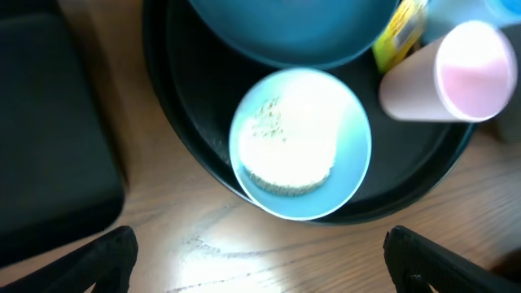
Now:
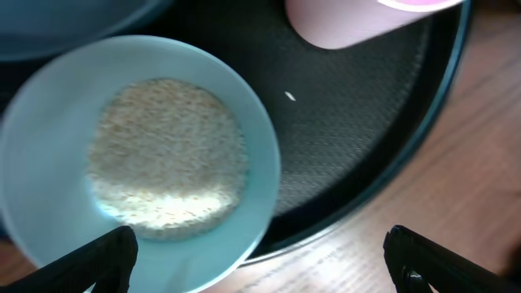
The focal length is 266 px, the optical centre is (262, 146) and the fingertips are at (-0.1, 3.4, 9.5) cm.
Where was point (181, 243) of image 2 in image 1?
[280, 196]
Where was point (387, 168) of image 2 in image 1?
[405, 197]
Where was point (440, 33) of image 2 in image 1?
[453, 134]
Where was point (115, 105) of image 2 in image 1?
[274, 101]
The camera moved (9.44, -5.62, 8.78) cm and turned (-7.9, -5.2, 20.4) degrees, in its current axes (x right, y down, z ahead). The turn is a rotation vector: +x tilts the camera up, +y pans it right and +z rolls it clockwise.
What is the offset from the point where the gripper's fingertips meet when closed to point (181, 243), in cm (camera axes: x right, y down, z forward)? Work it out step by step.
In image 1: (280, 196)
Lens distortion: small
Corrected for the turn = (280, 196) rotated by (7.9, 5.2, -20.4) degrees = (313, 146)
Disparity in x = 313 - 181 = 132 px
Pixels from centre = 313 - 262 = 51 px
Depth = (focal length × move right - pixels from centre × move ahead) / disparity = (266 × 9.44 - 51 × 8.78) / 132 = (2511.04 - 447.78) / 132 = 2063.26 / 132 = 15.6 cm
Right of the camera = (x - centre x) × depth / focal length = (181 - 262) × 15.6 / 266 = -4.8 cm
Down from the camera = (y - centre y) × depth / focal length = (243 - 146) × 15.6 / 266 = 5.7 cm
From the fingertips = (right, down, depth) - fingertips = (-4.8, 5.7, 15.6) - (-0.1, 3.4, 9.5) = (-4.7, 2.3, 6.1) cm
Would closing now pinch that exact spot? no
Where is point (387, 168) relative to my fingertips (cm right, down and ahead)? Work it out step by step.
In image 1: (405, 197)
Lens distortion: small
Corrected for the turn = (405, 197) rotated by (7.9, 5.2, -20.4) degrees = (440, 102)
Disparity in y = 102 - 168 = -66 px
Pixels from centre = 102 - 146 = -44 px
Depth = (focal length × move down - pixels from centre × move ahead) / disparity = (266 × (-5.62) - (-44) × 8.78) / (-66) = (-1494.92 - (-386.32)) / (-66) = -1108.6 / (-66) = 16.8 cm
Right of the camera = (x - centre x) × depth / focal length = (387 - 262) × 16.8 / 266 = 7.9 cm
Down from the camera = (y - centre y) × depth / focal length = (168 - 146) × 16.8 / 266 = 1.4 cm
From the fingertips = (right, down, depth) - fingertips = (7.9, 1.4, 16.8) - (-0.1, 3.4, 9.5) = (8.0, -2.0, 7.3) cm
Would closing now pinch that exact spot? no
